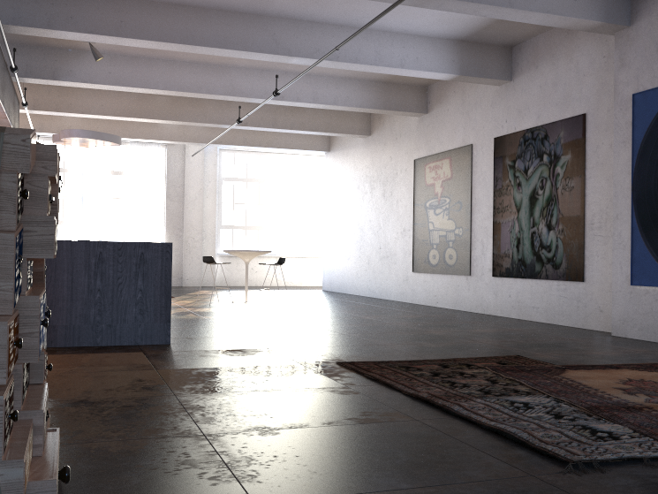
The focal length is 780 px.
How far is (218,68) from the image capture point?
12950 mm

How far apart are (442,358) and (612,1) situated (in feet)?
15.2

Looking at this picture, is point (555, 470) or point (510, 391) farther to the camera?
point (510, 391)

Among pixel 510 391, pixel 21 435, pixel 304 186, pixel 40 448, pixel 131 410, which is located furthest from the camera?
pixel 304 186

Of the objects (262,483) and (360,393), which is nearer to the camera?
(262,483)

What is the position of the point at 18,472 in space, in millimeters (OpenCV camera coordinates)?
(-826, 602, 2155)

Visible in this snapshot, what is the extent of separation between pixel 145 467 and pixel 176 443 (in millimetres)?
402

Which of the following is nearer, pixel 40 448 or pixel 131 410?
pixel 40 448

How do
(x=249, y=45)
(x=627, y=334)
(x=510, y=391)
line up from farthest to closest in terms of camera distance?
(x=249, y=45), (x=627, y=334), (x=510, y=391)

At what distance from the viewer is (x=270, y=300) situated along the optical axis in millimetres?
14856

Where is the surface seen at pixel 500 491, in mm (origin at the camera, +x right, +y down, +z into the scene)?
(626, 893, 2826)

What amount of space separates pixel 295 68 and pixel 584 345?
7.38 metres

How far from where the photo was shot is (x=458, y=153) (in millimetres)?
12884

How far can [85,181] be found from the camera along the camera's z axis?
2045 centimetres

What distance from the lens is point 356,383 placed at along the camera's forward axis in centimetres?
528

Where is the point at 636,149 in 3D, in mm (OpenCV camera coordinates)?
(3366, -1065, 8372)

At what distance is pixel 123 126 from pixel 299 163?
5858 mm

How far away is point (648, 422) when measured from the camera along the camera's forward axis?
3.86 m

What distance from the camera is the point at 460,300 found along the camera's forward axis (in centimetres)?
1274

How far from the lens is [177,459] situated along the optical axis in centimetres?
330

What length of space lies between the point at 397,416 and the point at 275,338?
157 inches

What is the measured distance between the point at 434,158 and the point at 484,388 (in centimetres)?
916

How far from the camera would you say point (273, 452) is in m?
3.40
